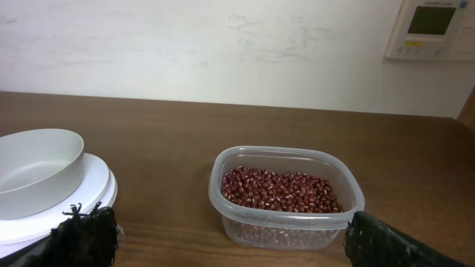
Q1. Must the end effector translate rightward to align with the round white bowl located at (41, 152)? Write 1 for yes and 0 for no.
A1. 0

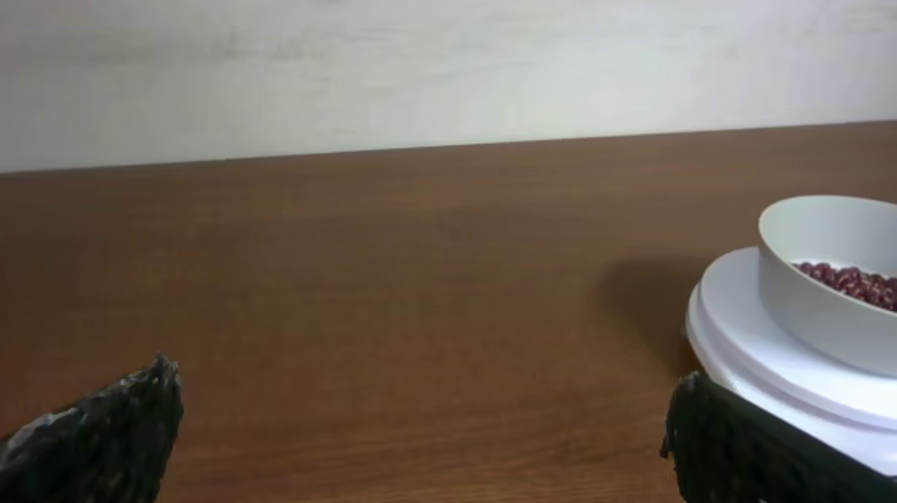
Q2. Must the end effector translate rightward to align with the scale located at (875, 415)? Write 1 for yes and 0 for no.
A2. 1

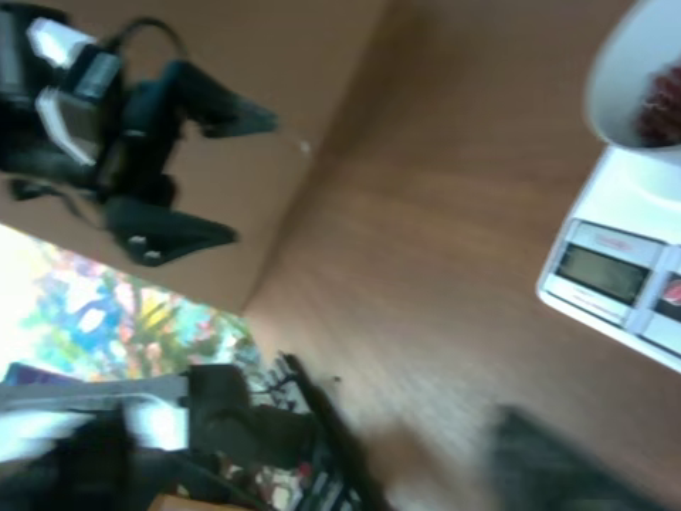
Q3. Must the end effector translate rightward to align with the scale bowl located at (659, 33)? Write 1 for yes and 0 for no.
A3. 1

